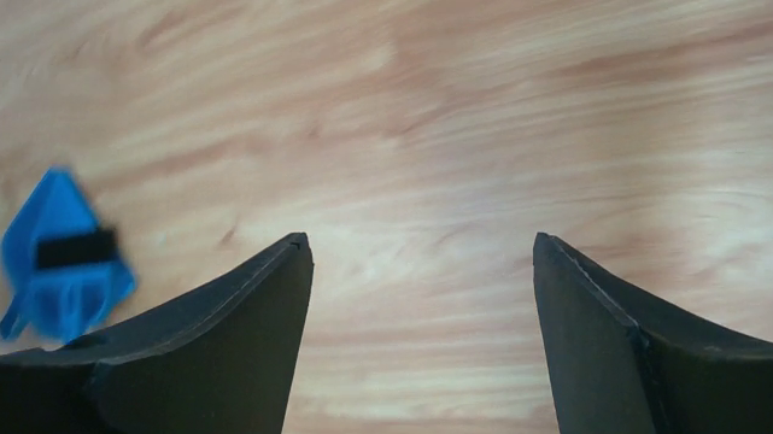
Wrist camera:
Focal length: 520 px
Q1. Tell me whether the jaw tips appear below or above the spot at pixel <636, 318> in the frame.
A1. above

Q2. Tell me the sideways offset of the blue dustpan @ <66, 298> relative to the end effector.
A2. left 296 millimeters

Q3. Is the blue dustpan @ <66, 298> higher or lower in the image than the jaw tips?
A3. lower

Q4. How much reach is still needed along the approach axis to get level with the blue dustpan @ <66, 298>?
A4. 123 millimeters

